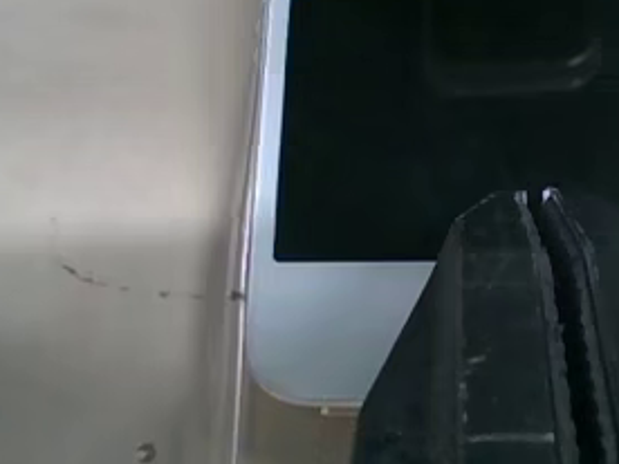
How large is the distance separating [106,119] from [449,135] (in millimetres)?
45

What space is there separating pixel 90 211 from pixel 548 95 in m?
0.058

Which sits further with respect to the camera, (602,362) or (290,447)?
(290,447)

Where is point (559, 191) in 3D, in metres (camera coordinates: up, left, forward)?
(0.005, -0.028, 0.098)

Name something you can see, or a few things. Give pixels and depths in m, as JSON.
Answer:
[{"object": "white smartphone", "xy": [481, 5], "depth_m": 0.109}]

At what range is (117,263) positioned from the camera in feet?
0.363

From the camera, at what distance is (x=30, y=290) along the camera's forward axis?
0.112 meters

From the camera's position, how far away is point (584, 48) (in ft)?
0.342

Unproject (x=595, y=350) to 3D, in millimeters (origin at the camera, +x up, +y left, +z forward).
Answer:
(-9, -21, 65)

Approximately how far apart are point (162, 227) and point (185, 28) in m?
0.029

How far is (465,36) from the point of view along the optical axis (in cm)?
10.8

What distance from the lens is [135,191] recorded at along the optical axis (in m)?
0.114

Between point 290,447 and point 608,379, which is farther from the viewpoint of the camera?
point 290,447

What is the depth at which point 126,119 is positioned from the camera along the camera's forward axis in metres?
0.118

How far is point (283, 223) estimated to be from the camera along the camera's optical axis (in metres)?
0.105

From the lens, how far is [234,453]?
0.100 meters

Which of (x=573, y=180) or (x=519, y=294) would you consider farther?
(x=573, y=180)

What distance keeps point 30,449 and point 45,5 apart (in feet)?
0.196
